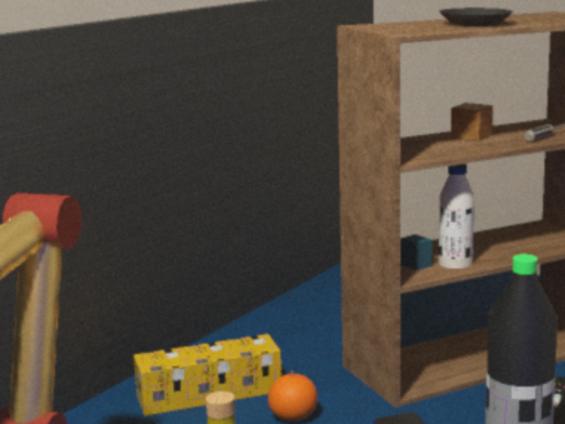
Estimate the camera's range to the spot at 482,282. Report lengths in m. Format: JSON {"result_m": 2.07}
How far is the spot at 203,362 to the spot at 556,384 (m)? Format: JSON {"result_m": 0.55}
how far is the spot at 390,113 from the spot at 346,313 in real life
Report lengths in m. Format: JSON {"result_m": 0.38}
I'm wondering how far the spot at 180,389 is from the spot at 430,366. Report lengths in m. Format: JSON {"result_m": 0.41}
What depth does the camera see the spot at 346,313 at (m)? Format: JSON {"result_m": 1.68}
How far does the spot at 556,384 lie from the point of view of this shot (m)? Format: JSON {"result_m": 1.58}
